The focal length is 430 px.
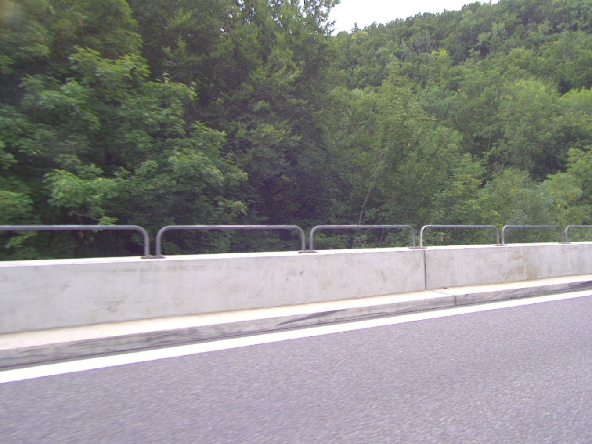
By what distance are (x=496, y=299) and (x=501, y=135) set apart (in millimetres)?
61954

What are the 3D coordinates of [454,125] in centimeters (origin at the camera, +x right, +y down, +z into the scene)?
(2456, -1435, 6672)

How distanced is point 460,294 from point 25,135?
7.87 metres

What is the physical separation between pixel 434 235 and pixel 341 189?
728 centimetres

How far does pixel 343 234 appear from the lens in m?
13.8

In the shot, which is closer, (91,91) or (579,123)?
(91,91)

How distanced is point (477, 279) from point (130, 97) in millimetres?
7720

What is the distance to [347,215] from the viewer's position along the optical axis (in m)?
17.2

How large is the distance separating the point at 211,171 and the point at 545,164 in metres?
57.0

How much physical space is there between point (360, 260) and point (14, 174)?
6162mm

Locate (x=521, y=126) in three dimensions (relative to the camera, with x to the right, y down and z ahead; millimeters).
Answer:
(26151, -10641, 49951)

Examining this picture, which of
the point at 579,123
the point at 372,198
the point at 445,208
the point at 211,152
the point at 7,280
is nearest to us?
the point at 7,280

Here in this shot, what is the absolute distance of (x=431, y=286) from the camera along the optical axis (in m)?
7.74

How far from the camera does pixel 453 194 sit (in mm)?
13824

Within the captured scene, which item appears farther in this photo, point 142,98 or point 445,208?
point 445,208

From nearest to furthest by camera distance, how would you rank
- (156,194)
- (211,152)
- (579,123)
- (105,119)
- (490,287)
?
(490,287) < (105,119) < (156,194) < (211,152) < (579,123)

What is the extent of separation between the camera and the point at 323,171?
17.9 meters

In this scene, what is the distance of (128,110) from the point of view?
8.39m

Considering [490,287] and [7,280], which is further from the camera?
[490,287]

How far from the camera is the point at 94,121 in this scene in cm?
768

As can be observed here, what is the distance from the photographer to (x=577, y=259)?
10.4 meters

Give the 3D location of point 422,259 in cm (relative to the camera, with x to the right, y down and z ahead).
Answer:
(229, 65, 782)

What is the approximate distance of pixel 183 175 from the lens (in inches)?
339
